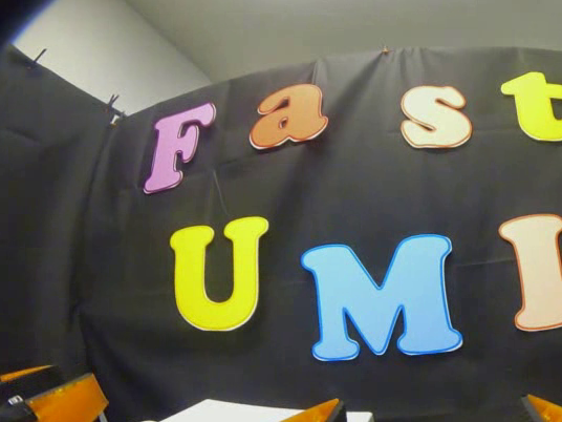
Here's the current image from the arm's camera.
Depth comparison between point (170, 333) and point (460, 376): which is farther? Point (170, 333).
Let me check the distance from point (319, 224) to point (540, 175). Roughly 56.6 centimetres.
How far apart are point (255, 312) and point (460, 376) in real space, point to point? Roughly 51.3 centimetres.
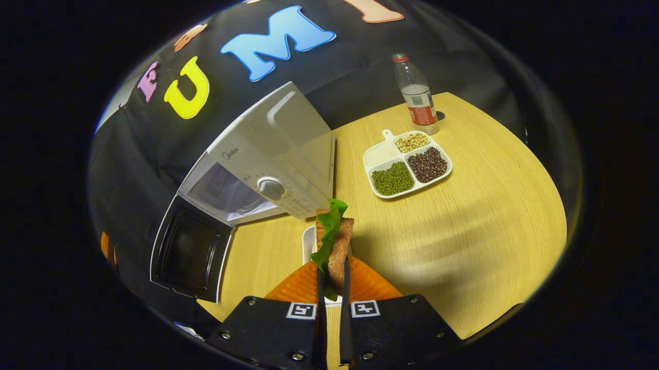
Depth comparison between point (268, 223) and point (449, 209): which is farther? Point (268, 223).
Let me check the distance from point (417, 178) to point (278, 93). Roughly 31.7 centimetres.
How far apart are point (268, 223) and point (240, 135) in real space, point to point? Roughly 30.0 centimetres.
